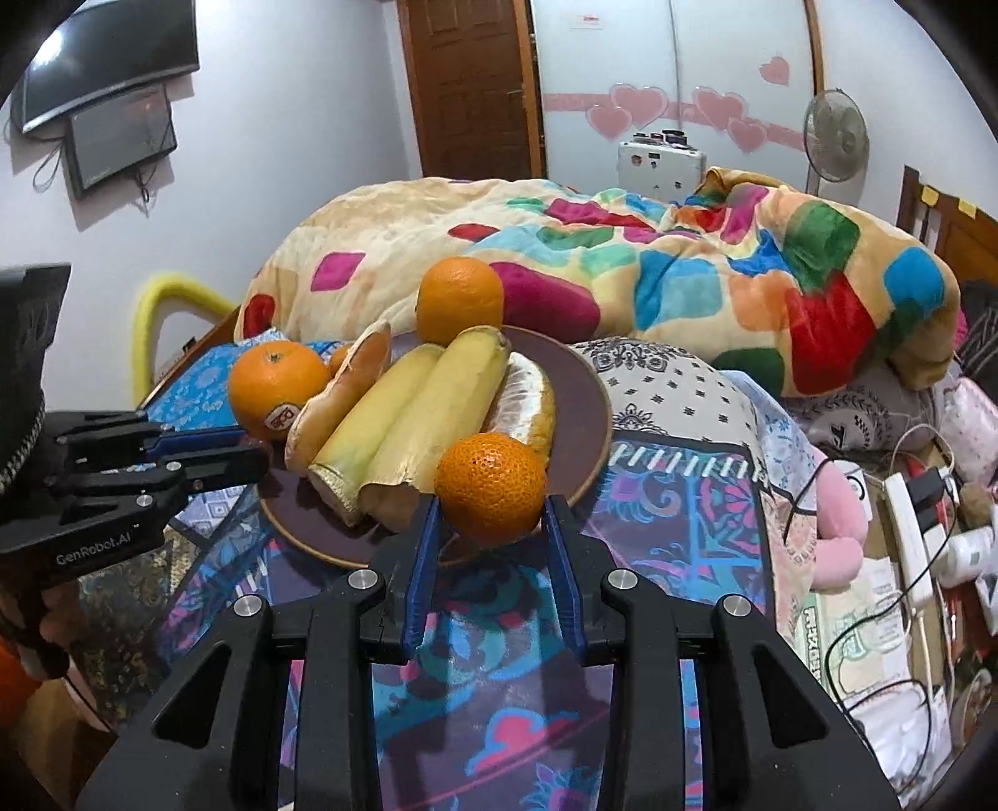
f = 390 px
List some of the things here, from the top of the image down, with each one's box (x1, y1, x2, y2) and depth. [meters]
- colorful patchwork blanket: [236, 169, 959, 396], 0.370 m
- peeled citrus piece: [285, 320, 392, 475], 0.203 m
- yellow corn cob: [360, 326, 510, 532], 0.160 m
- brown plate: [259, 327, 611, 568], 0.172 m
- yellow corn cob: [308, 344, 444, 527], 0.149 m
- peeled citrus piece: [483, 352, 555, 467], 0.179 m

